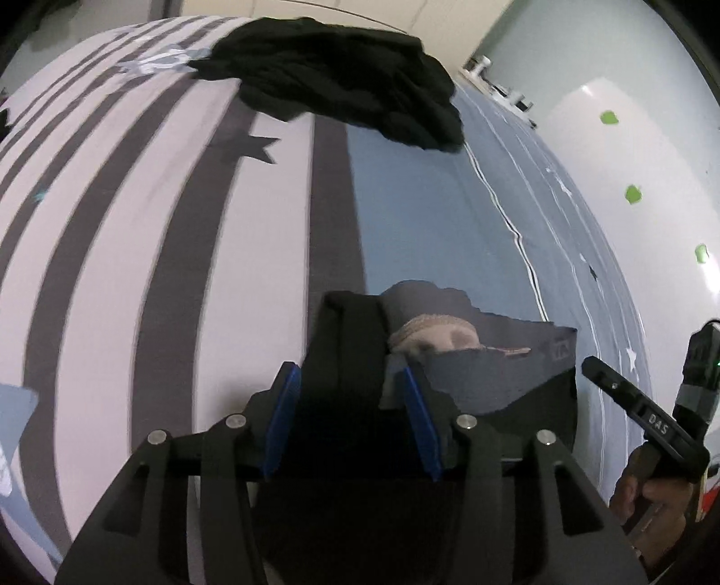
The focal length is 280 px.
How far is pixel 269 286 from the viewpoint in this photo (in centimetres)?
15.5

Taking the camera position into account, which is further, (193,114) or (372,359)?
(193,114)

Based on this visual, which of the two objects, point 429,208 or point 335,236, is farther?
point 429,208

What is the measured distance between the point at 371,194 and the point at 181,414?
21.2cm

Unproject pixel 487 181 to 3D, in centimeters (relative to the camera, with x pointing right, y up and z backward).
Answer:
(19.0, 15.8, -33.9)

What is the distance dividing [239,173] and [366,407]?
0.183m

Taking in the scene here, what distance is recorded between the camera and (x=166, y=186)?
0.508 ft

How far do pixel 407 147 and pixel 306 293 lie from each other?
235 mm

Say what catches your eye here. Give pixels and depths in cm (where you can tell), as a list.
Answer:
- striped pale cover [134, 224]: 13.5 cm
- grey waistband [495, 373]

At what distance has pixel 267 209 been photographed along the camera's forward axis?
178mm

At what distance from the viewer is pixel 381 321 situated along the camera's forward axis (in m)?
0.154

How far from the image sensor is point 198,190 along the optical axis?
0.165m

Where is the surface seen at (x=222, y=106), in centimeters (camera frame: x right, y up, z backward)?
(-13.9, 19.7, -21.8)

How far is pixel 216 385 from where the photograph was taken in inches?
4.75

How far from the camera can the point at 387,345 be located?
0.476ft

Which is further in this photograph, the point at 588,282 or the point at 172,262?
the point at 588,282

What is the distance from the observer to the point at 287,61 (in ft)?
0.815

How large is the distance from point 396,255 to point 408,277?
0.064ft
